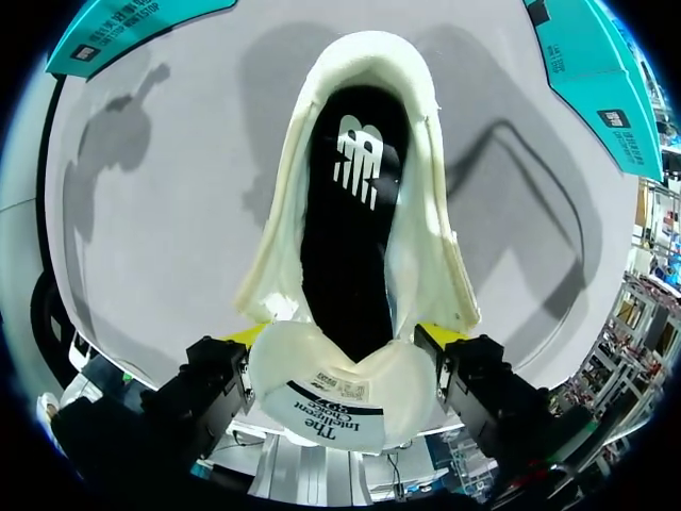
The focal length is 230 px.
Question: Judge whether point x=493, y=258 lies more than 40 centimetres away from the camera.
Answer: No

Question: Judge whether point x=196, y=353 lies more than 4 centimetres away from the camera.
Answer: Yes

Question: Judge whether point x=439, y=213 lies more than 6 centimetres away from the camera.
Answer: Yes

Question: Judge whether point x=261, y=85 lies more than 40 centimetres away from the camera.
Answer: No

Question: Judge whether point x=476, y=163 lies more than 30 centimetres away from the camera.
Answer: No

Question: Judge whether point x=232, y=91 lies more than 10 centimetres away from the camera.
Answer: Yes

